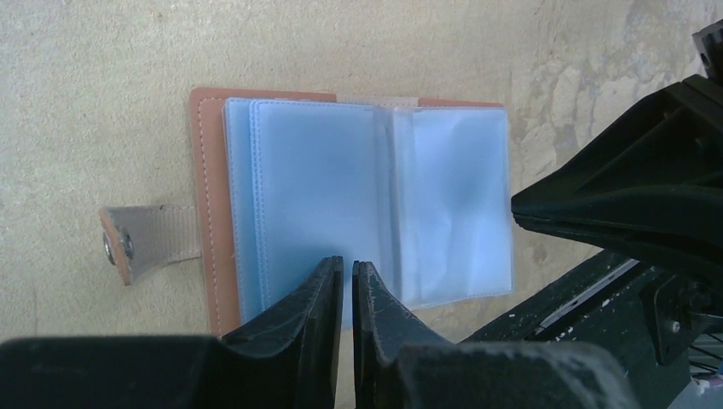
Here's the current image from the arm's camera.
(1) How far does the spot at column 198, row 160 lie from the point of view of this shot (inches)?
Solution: It's about 5.5 inches away.
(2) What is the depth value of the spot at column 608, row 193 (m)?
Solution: I'd say 0.133 meters.
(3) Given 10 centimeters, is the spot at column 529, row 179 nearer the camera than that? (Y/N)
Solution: N.
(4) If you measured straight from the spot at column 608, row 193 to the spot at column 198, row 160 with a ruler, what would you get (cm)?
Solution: Roughly 15.2 centimeters in a straight line.
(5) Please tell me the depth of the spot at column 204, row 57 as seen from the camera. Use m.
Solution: Looks like 0.139 meters.
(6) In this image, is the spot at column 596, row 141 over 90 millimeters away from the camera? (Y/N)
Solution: Y.
